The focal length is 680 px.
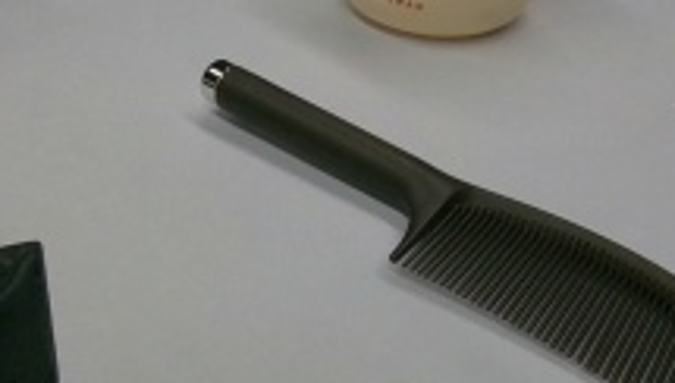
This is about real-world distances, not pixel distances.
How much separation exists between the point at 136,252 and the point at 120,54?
13.9cm

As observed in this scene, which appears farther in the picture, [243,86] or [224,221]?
[243,86]

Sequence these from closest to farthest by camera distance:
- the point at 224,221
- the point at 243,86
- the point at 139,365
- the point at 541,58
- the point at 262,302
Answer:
the point at 139,365, the point at 262,302, the point at 224,221, the point at 243,86, the point at 541,58

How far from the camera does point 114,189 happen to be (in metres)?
0.25

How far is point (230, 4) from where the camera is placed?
1.231ft

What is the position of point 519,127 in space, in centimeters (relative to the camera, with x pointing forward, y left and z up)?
(29.1, -7.7, 2.7)

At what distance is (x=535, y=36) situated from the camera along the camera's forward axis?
360 millimetres

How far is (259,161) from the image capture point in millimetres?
266

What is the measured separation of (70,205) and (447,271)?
0.439 ft

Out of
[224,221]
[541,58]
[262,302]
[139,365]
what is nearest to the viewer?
[139,365]

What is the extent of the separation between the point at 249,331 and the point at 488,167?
0.12 meters

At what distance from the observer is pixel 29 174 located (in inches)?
9.99

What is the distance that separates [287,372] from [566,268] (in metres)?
0.09

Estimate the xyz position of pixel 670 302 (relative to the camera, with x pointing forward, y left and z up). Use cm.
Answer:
(20.8, -10.1, -3.4)

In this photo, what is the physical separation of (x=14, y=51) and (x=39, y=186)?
0.358 feet

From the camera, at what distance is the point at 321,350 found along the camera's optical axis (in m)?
0.20

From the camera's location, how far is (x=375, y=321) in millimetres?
206

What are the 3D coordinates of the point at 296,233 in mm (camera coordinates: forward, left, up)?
(235, 14, -15)

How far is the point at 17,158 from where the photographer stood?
0.854ft

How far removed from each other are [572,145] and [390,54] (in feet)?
0.33

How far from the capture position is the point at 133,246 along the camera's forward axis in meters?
0.23

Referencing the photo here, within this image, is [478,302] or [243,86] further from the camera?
[243,86]

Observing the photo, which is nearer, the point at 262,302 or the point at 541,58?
the point at 262,302
